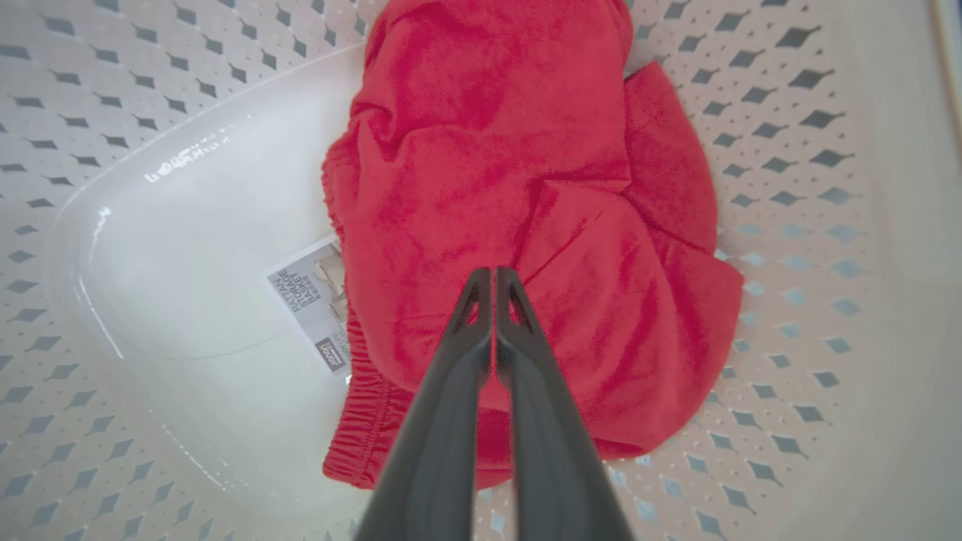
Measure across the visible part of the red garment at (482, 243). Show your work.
Actual size ≈ 13.6 cm
Edges: (342, 244), (714, 242)
Size in the image = √((714 - 342)² + (244 - 242)²) = 372 px
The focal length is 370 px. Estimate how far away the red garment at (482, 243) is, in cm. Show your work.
Depth = focal length · actual size / size in the image = 370 · 13.6 / 372 = 13.5 cm
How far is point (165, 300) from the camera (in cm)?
13.7
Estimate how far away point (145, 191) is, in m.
0.128
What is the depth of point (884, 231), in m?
0.091
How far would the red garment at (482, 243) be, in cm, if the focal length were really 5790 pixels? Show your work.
Depth = focal length · actual size / size in the image = 5790 · 13.6 / 372 = 211.7 cm
